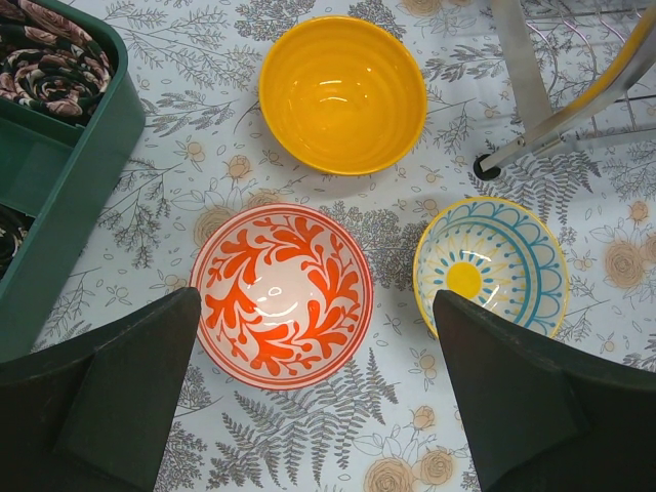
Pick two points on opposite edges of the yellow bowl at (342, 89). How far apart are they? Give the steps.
Actual size ≈ 12.6 cm
Edges: (259, 95), (425, 95)
Size in pixels = 425 − 259 = 166 px
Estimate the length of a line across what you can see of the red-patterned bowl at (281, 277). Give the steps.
Actual size ≈ 11.4 cm
Edges: (269, 205), (297, 388)
Size in pixels = √((297 − 269)² + (388 − 205)²) = 185 px
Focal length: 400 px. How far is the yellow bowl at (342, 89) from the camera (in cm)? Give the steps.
Distance = focal length × actual size ÷ size in pixels = 400 × 12.6 ÷ 166 = 30.4 cm
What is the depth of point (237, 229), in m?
0.256
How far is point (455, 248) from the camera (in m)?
0.332
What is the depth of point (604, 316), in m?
0.358
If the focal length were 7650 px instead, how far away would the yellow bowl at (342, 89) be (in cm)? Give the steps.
Distance = focal length × actual size ÷ size in pixels = 7650 × 12.6 ÷ 166 = 580.7 cm
